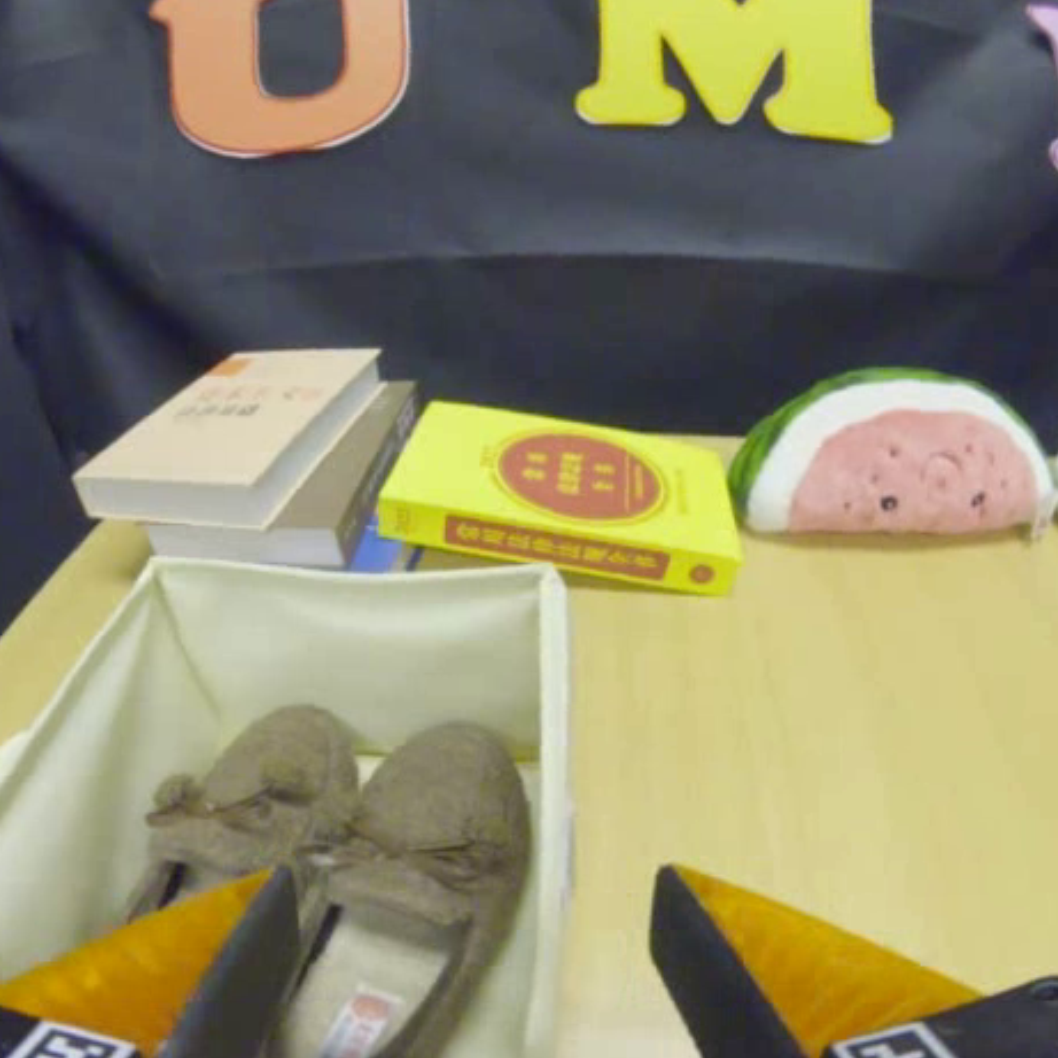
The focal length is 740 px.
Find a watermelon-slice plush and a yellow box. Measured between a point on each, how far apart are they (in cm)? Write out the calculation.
Watermelon-slice plush: at (893, 455), depth: about 53.8 cm
Yellow box: at (597, 501), depth: about 53.9 cm
Difference across the image: about 25.4 cm
Depth difference = 53.9 - 53.8 = 0.1 cm
Total distance = sqrt(difference across the image^2 + depth difference^2) = sqrt(25.4^2 + 0.1^2) = 25.4 cm
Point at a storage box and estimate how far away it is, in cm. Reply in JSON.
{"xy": [414, 650], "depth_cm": 31.7}
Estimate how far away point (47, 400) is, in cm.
84.2
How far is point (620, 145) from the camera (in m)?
0.69
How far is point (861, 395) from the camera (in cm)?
55.2
